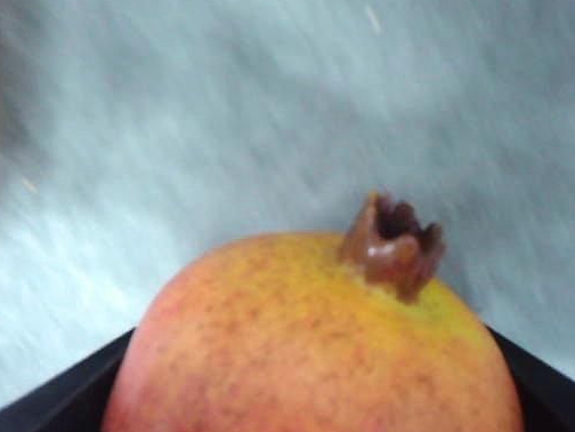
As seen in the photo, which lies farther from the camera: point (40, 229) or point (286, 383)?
point (40, 229)

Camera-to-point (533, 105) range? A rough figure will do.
~0.10 meters

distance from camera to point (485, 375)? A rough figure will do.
~0.08 meters

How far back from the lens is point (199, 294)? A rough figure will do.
~0.08 meters

